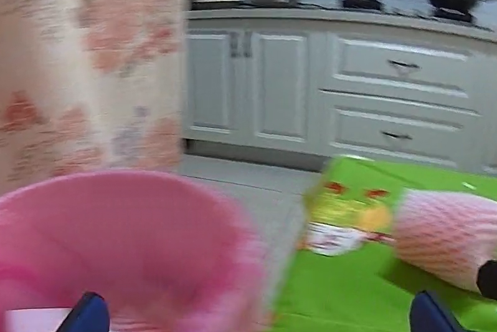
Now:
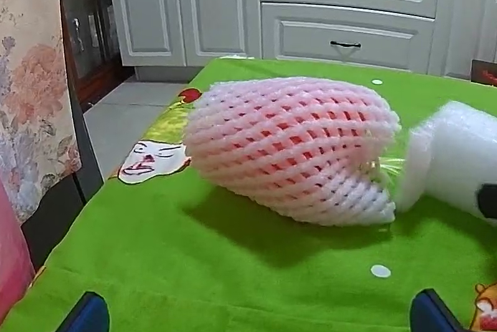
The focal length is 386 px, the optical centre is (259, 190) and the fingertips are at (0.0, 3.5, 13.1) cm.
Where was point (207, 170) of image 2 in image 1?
[400, 248]
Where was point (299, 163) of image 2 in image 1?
[467, 249]
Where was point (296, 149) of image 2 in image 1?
[466, 240]
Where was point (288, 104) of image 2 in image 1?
[462, 212]
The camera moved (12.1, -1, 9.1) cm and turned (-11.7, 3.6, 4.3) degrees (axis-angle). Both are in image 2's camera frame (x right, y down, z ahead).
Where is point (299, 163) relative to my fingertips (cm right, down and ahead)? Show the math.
Same point in image 1: (467, 249)
Lens distortion: too large to triangulate
Estimated depth ≈ 17.5 cm
Right of the camera = (x - centre x) × depth / focal length = (299 - 259) × 17.5 / 386 = 1.8 cm
Down from the camera = (y - centre y) × depth / focal length = (163 - 190) × 17.5 / 386 = -1.2 cm
From the fingertips = (right, down, depth) - fingertips = (1.8, -1.2, 17.5) - (0.0, 3.5, 13.1) = (1.8, -4.7, 4.4) cm
Between the fingers? no
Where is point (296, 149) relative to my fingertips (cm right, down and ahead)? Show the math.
Same point in image 1: (466, 240)
Lens distortion: too large to triangulate
Estimated depth ≈ 17.5 cm
Right of the camera = (x - centre x) × depth / focal length = (296 - 259) × 17.5 / 386 = 1.7 cm
Down from the camera = (y - centre y) × depth / focal length = (149 - 190) × 17.5 / 386 = -1.9 cm
From the fingertips = (right, down, depth) - fingertips = (1.7, -1.9, 17.5) - (0.0, 3.5, 13.1) = (1.7, -5.4, 4.4) cm
Between the fingers? no
